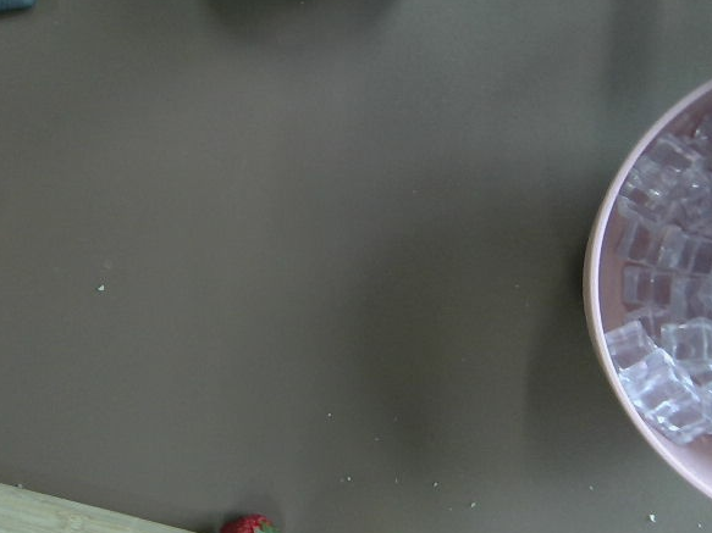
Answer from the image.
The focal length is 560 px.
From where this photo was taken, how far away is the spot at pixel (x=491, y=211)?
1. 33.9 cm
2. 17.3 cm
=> 1
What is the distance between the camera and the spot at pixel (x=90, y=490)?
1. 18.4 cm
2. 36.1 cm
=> 2
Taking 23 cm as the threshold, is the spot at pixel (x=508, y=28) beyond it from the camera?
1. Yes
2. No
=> 1
